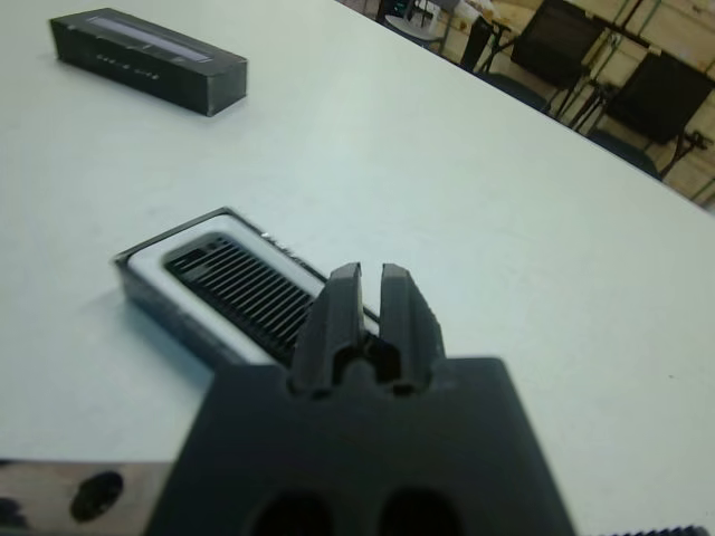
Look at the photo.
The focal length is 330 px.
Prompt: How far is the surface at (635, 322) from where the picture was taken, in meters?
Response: 0.225 m

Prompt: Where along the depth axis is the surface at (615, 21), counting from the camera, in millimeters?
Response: 2087 mm

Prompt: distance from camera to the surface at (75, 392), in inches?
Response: 3.9 in

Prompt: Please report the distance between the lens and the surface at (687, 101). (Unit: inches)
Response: 74.7 in

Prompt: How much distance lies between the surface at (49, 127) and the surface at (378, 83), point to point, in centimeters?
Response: 31.8 cm

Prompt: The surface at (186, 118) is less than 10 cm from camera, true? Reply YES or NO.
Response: NO

